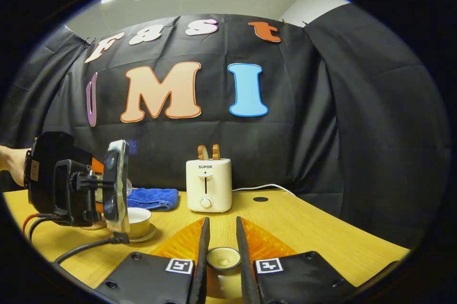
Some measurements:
the white toaster width across (meters) = 0.125
the white toaster observed depth (meters) = 0.389
